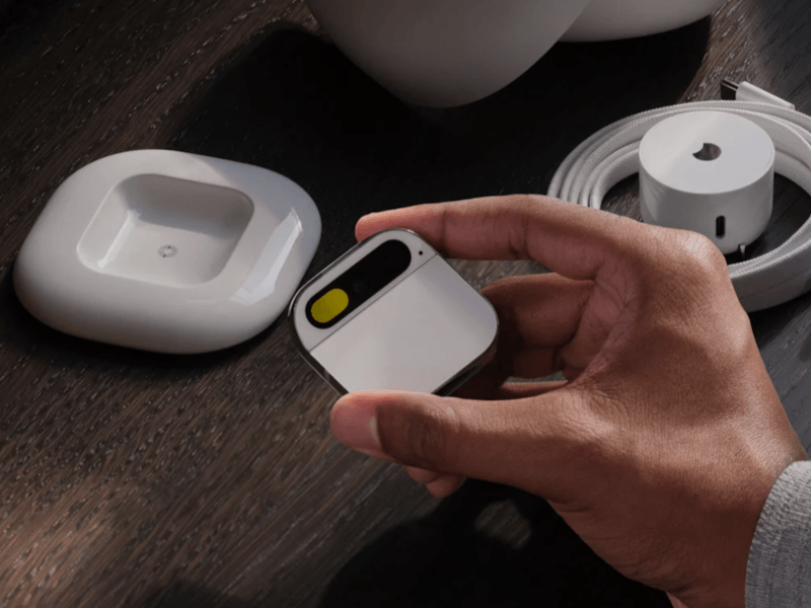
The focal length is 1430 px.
Input: Is the white charging case located at (166, 250) small enough across to fit a 4 centimetres opening?
Output: no
Input: how wide the white power adapter located at (709, 176) is? Measure in cm. Round it.
Output: 4
Input: The white device back located at (399, 325) — how wide is it in reality? Measure in cm. Round it.
Output: 5
Input: Can u tell how long the white charging case located at (166, 250) is
Measure in cm. Round it.
Output: 9
Input: Say the depth of the white device back located at (399, 325). Measure in cm. Round it.
Output: 33
